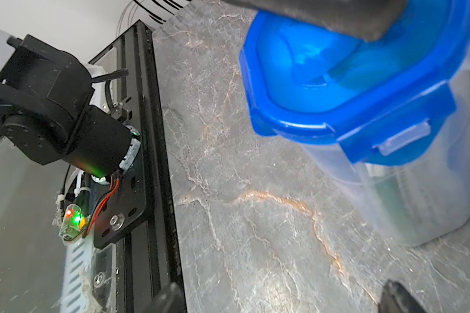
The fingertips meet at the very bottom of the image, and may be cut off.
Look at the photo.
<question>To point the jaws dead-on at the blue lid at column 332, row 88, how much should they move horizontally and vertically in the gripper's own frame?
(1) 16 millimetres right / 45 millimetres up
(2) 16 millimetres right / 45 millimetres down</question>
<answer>1</answer>
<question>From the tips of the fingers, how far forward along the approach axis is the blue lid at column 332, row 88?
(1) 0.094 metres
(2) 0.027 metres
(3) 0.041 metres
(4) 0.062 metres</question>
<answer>3</answer>
